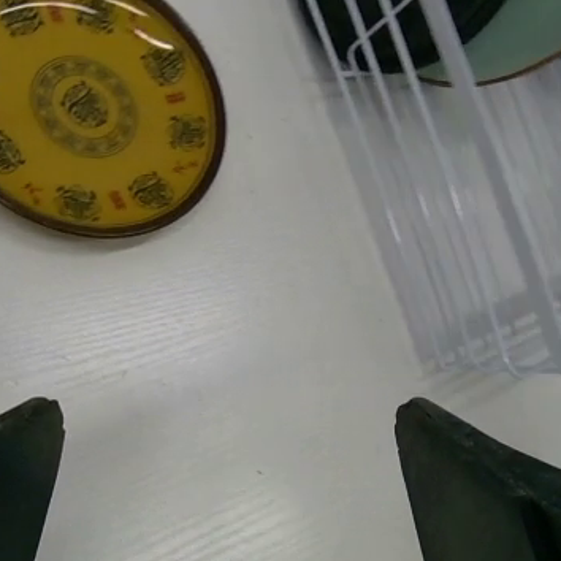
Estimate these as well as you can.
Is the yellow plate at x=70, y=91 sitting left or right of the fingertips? Left
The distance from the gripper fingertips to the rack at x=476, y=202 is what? Roughly 36.6 centimetres
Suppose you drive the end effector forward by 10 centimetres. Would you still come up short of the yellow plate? Yes
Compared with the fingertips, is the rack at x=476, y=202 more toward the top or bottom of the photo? Top
